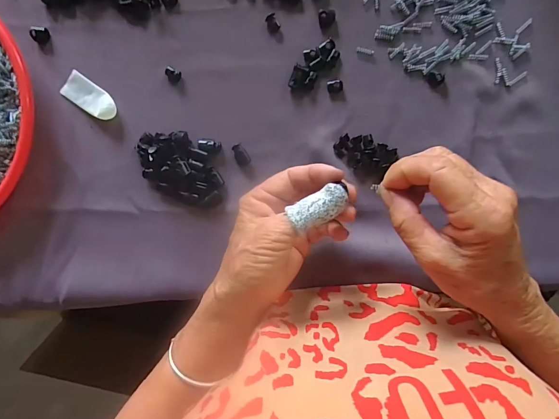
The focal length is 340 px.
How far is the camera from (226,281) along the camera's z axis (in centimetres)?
25.5

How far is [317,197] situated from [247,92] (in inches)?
5.25

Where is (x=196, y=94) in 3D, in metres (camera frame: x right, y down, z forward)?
(-0.078, -0.108, 0.317)

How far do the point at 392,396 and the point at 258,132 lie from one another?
0.757ft

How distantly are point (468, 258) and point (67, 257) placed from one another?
349 mm

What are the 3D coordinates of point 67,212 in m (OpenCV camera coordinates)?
(-0.208, 0.003, 0.334)

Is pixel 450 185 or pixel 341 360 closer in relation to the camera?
pixel 450 185

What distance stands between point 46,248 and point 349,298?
0.983 ft

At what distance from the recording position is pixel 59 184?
331mm

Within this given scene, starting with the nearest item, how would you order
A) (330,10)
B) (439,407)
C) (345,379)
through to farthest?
(439,407) → (345,379) → (330,10)

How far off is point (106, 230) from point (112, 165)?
65 mm

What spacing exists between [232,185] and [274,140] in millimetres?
58

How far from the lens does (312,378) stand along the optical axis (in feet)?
0.684

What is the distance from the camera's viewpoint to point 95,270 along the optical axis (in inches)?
13.25

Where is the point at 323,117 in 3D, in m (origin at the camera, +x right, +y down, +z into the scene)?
(0.040, -0.084, 0.311)

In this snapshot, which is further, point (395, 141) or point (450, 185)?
point (395, 141)

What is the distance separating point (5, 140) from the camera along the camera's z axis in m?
0.316

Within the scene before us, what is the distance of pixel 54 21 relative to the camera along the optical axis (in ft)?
1.030

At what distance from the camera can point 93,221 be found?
334 millimetres

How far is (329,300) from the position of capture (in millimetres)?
316

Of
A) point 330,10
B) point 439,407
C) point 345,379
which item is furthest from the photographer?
point 330,10

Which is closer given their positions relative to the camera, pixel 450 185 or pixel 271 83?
pixel 450 185

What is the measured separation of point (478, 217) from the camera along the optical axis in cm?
19.2
